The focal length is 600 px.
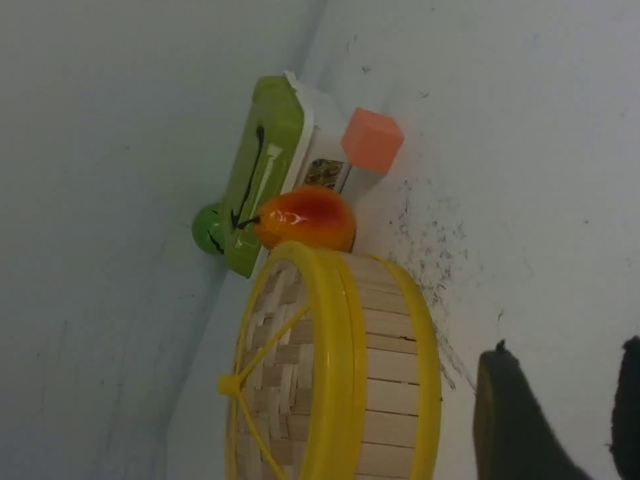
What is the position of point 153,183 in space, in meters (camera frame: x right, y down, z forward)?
(-0.242, -0.083, 0.881)

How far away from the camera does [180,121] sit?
33.15 inches

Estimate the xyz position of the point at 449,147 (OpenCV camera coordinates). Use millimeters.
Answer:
(91, -65, 425)

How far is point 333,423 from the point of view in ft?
1.181

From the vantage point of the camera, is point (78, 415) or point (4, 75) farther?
point (78, 415)

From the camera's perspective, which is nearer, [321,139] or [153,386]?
[321,139]

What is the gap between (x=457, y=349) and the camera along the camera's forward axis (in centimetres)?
38.0

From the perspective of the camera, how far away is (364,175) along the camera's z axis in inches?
21.72

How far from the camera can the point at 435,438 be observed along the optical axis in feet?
1.258

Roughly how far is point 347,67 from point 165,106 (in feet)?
1.005

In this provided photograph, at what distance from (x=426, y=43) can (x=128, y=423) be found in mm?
925

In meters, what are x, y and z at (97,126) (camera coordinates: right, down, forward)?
(-0.298, -0.152, 0.814)

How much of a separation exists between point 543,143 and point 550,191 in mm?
30

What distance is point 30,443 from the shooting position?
1.079 meters

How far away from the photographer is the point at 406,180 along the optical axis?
0.475 meters

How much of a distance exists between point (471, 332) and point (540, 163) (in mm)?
109

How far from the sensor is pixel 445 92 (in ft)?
1.451

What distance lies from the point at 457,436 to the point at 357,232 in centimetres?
22.2

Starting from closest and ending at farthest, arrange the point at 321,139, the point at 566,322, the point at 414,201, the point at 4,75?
the point at 566,322, the point at 414,201, the point at 321,139, the point at 4,75

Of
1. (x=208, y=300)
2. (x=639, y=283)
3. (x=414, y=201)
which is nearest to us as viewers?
(x=639, y=283)

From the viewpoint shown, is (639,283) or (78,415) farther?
(78,415)

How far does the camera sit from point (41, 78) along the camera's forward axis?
2.507 feet

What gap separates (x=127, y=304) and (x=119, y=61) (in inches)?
15.56
